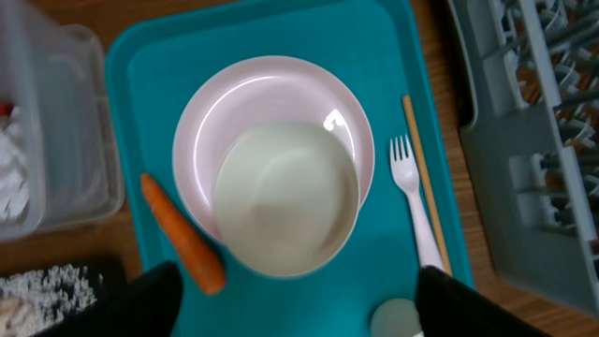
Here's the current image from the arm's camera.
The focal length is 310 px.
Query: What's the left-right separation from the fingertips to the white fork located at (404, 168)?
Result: Right 10.2 cm
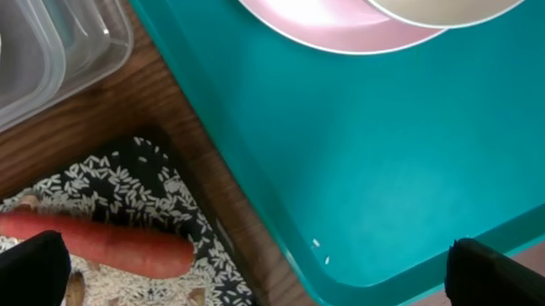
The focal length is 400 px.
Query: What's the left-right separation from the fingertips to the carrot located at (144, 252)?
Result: Left 7.0 cm
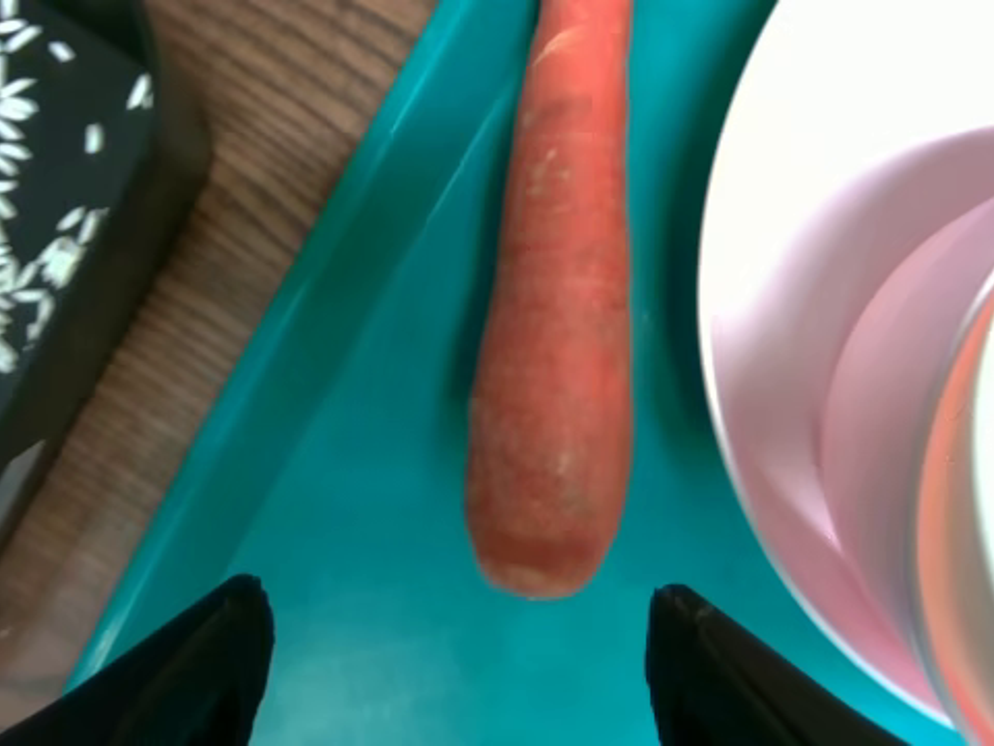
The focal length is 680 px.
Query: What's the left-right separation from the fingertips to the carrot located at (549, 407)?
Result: Right 1.6 cm
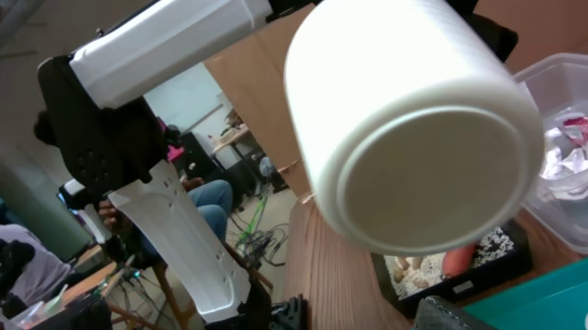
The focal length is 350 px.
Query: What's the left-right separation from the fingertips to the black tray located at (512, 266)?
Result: Right 29.2 cm
